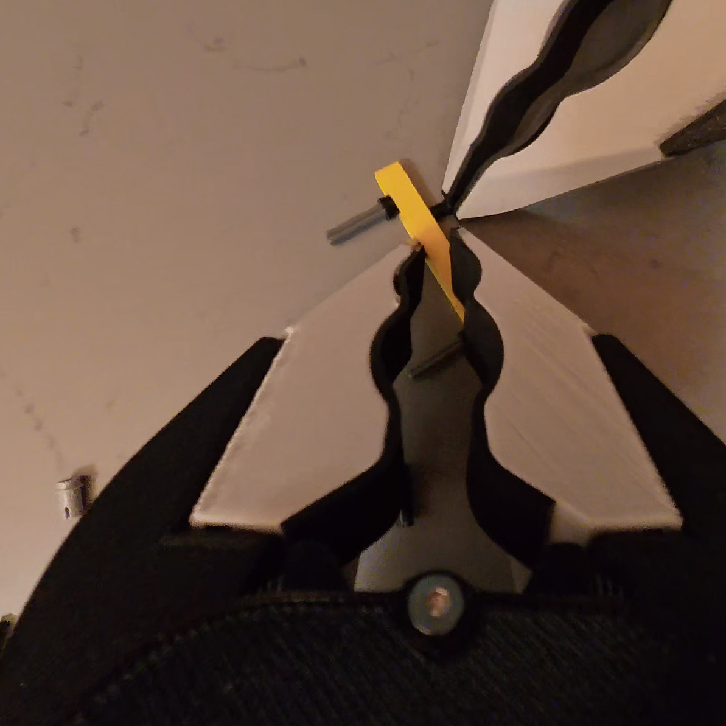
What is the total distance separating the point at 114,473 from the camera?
153mm

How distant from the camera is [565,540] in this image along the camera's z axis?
6.5cm

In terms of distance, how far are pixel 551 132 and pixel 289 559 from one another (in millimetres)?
104

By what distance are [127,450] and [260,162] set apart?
0.092 m

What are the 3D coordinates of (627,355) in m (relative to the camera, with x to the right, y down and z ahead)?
(0.050, -0.001, 0.086)

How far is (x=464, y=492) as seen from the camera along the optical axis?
0.491 ft

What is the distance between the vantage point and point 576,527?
0.064 meters

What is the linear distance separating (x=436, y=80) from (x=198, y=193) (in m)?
0.085

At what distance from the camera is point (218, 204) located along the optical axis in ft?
0.505

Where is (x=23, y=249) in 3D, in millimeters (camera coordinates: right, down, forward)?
(-95, -34, 155)

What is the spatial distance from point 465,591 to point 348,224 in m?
0.115

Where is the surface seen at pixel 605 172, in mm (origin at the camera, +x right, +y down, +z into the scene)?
(58, -45, 104)

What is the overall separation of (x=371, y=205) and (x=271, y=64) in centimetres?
5.7

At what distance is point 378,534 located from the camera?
7.9 cm

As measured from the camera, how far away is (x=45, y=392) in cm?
15.4

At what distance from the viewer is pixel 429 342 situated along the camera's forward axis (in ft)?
0.495

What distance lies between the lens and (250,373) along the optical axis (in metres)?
0.093

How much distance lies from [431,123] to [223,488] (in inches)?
5.14
